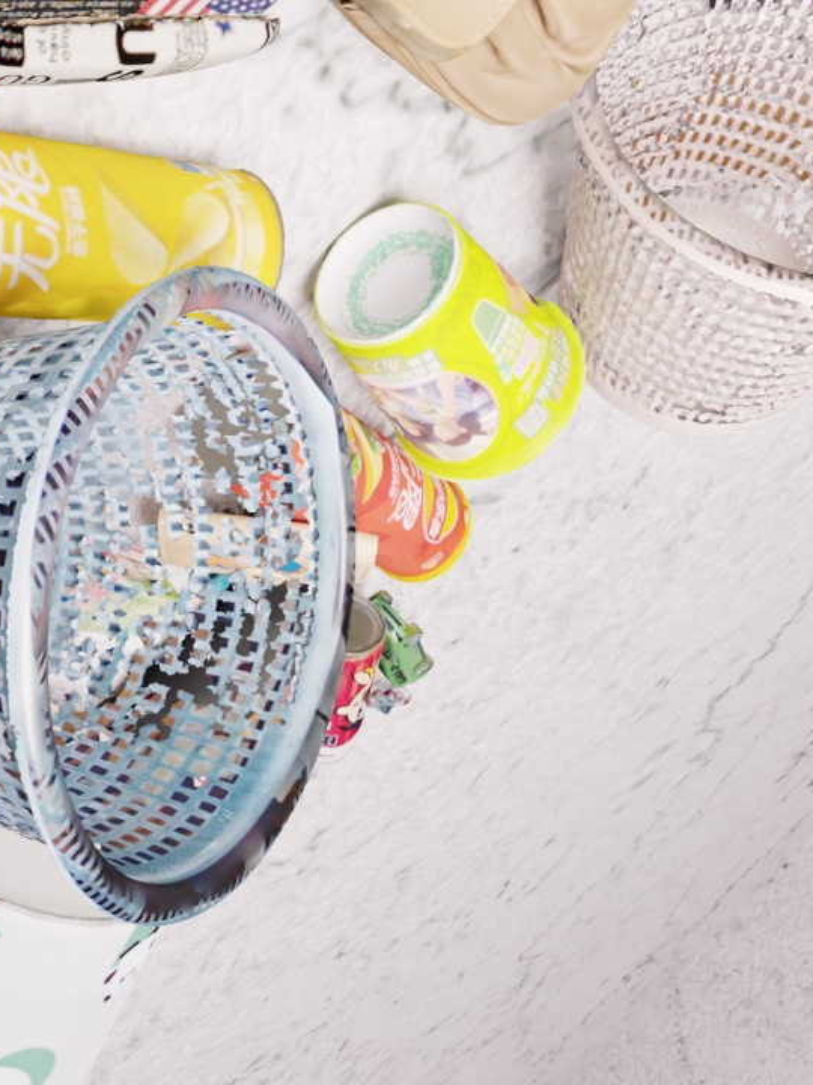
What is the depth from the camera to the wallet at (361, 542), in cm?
75.0
